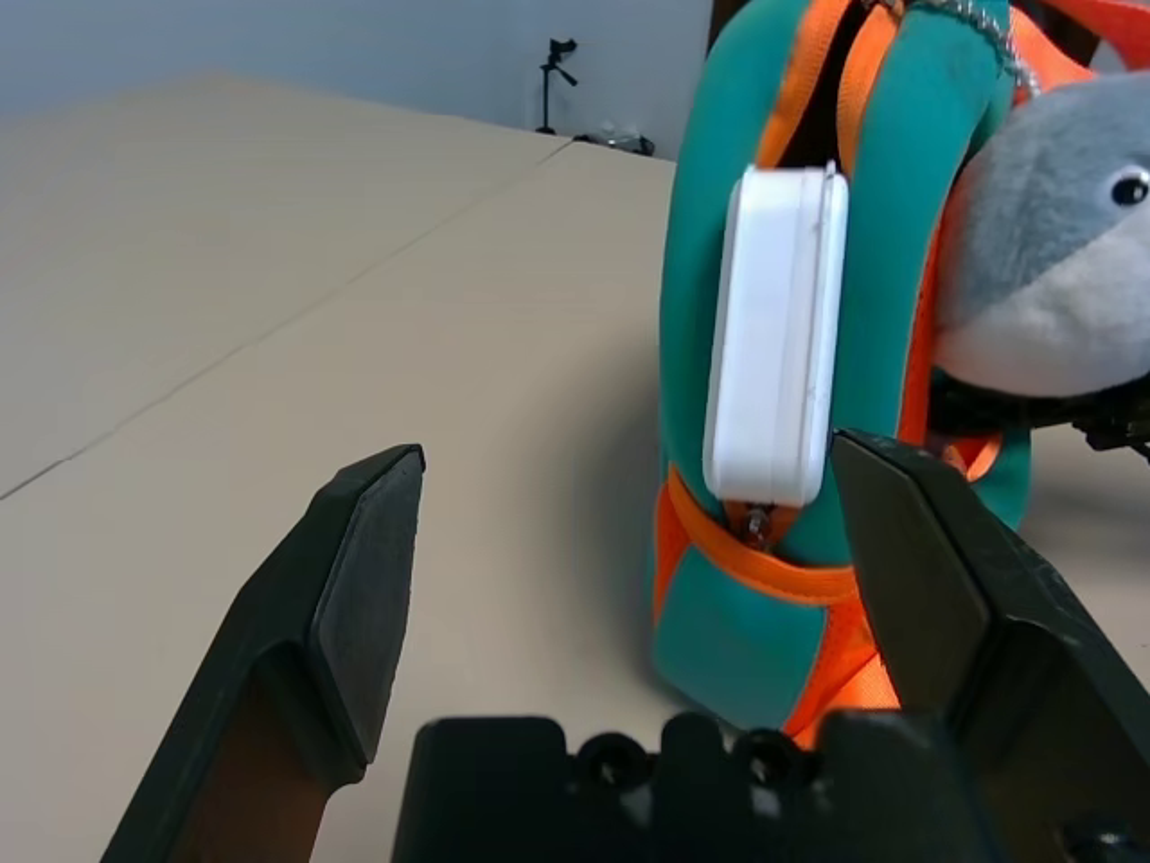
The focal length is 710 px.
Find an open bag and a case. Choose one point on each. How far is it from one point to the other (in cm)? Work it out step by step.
Open bag: pixel (719, 146), depth ≈ 20.6 cm
Case: pixel (775, 333), depth ≈ 17.9 cm
Difference in the image plane ≈ 5.9 cm
Depth difference = 20.6 − 17.9 = 2.7 cm
Straight-line distance = √(difference in the image plane² + depth difference²) = √(5.9² + 2.7²) = 6.5 cm
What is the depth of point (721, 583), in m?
0.23
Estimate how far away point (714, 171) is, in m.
0.21
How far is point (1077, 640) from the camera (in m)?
0.07
